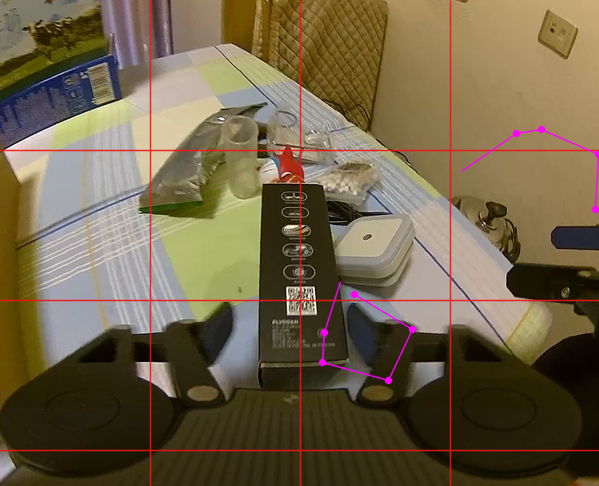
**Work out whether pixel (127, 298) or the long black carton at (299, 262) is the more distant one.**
pixel (127, 298)

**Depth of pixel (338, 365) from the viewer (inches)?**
about 5.4 inches

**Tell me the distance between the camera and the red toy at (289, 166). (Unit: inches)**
about 10.8 inches

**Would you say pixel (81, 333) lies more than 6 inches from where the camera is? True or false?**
true

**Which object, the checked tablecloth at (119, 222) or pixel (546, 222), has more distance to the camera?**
pixel (546, 222)

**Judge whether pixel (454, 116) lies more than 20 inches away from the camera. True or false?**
true

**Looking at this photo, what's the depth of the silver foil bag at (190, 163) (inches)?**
about 10.3 inches

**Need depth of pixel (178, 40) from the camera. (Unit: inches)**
about 39.8 inches

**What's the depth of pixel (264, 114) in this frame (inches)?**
about 16.1 inches

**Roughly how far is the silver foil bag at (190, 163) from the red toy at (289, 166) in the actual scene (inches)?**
about 3.7 inches

